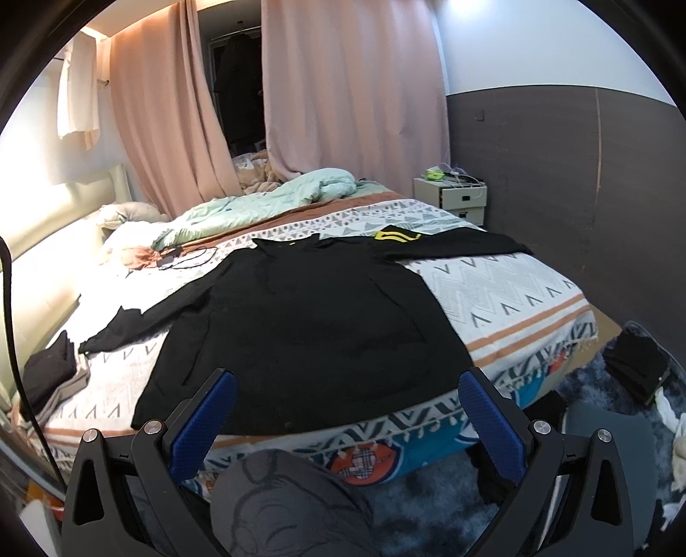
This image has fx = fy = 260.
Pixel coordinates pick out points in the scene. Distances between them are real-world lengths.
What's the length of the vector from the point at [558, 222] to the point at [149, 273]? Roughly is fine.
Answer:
~206 cm.
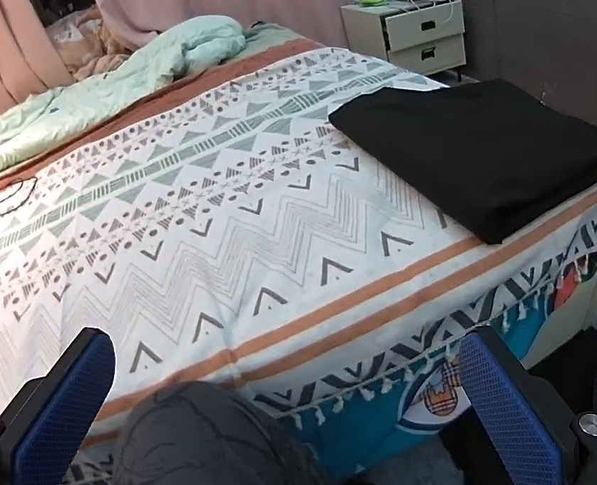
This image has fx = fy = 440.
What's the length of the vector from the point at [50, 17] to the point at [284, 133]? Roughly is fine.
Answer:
~173 cm.
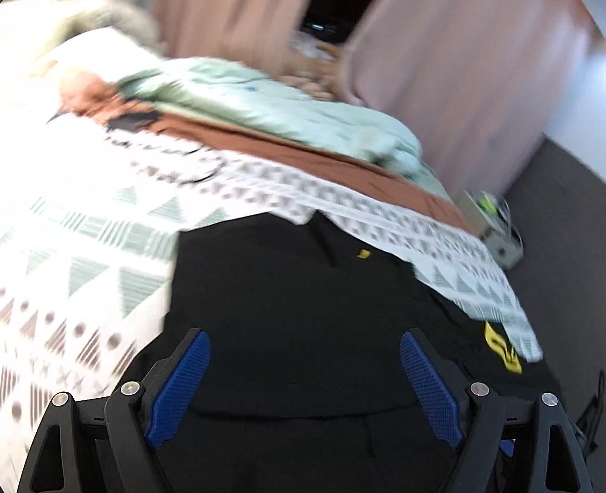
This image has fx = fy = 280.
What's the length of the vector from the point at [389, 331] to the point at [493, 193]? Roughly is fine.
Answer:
~174 cm.
